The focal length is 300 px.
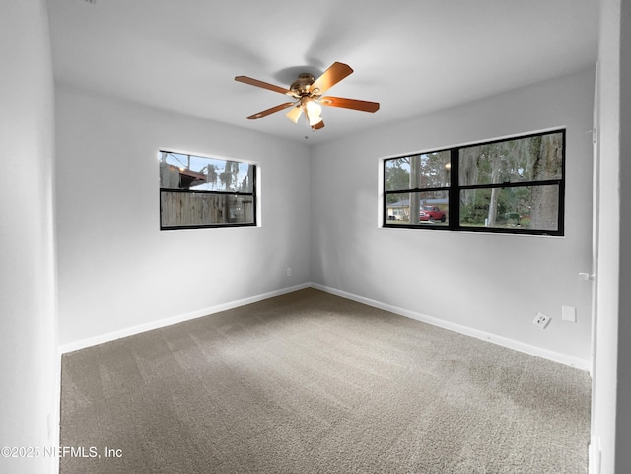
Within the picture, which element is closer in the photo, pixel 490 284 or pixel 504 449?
pixel 504 449

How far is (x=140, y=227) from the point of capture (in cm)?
327

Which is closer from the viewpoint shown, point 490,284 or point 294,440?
point 294,440

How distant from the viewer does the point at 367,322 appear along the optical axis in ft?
11.8

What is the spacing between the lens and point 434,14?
181 centimetres

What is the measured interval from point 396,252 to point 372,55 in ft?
7.70

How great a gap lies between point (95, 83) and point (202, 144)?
118 cm

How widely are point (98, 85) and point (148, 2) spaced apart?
4.80ft

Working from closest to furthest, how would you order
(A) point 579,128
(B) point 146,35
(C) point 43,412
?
(C) point 43,412 < (B) point 146,35 < (A) point 579,128

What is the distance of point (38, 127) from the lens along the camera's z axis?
1.30m

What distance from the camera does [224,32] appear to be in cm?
198

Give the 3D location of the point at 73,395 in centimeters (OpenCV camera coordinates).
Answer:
(-176, 115, 217)

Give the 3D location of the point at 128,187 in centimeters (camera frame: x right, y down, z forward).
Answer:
(-198, -53, 316)

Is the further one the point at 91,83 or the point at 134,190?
the point at 134,190

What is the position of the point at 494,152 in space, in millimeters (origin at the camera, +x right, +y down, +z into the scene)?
(1850, -872, 3082)

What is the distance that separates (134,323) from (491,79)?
4.29m

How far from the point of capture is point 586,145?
2441mm

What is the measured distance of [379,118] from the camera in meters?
3.64

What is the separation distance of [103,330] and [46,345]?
184 centimetres

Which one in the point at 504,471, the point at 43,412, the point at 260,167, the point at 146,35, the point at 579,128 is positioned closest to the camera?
the point at 43,412

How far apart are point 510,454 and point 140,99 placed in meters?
4.15

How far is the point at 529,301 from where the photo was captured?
281cm

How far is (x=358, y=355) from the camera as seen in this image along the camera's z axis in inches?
109
